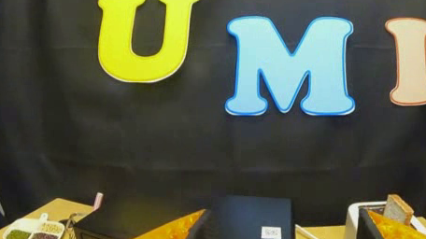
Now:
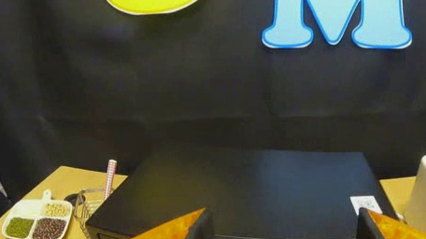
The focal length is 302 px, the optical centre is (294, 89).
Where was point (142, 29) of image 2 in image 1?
[131, 90]
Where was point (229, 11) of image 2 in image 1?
[200, 82]
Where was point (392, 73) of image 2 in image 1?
[339, 135]
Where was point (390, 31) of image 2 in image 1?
[335, 100]
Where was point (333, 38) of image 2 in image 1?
[284, 107]
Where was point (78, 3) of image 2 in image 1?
[78, 64]
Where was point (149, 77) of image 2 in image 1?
[134, 132]
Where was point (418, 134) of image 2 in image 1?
[368, 188]
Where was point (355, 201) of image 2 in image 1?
[266, 233]
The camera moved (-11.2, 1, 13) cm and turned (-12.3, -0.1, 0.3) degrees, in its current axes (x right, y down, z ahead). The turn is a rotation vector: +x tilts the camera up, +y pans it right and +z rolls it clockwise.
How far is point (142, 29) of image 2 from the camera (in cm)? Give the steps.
Same point in image 1: (131, 90)
Lens distortion: too large to triangulate
Estimated depth ≈ 60.2 cm
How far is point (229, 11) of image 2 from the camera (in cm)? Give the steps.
Same point in image 1: (200, 82)
Lens distortion: too large to triangulate
Estimated depth ≈ 62.6 cm
